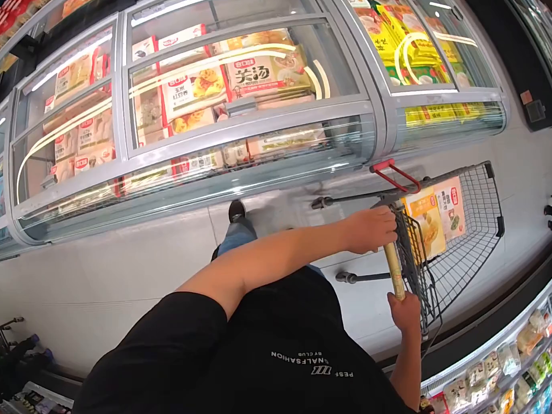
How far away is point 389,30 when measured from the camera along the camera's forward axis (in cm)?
79.0

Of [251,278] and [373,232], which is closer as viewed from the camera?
[251,278]

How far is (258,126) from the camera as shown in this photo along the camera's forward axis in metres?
0.63

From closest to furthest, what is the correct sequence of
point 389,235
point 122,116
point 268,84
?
point 389,235, point 122,116, point 268,84

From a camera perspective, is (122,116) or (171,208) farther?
(171,208)

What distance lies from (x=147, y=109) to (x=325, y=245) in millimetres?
867

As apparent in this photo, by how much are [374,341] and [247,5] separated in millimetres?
2122

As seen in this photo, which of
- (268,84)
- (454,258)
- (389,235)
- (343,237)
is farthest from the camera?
(454,258)

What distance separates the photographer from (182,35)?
2.533 ft

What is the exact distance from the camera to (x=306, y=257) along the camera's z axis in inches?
15.81

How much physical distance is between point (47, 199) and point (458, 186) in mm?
1743

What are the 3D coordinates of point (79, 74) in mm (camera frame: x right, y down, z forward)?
(-766, -533, 637)

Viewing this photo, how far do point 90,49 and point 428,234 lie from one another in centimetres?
163.9

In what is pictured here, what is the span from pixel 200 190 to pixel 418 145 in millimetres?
913

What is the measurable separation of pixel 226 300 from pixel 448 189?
3.698ft

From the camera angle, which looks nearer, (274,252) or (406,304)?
(274,252)

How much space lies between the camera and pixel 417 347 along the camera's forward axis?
419 mm

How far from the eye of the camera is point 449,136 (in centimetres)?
86.9

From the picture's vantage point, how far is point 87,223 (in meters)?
0.93

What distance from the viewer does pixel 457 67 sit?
0.78 meters

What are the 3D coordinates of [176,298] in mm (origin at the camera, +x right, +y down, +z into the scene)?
(-120, 113, 268)

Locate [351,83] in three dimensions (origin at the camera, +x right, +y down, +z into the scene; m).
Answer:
(0.229, -0.356, 0.632)

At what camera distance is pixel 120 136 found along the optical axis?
59.5 cm
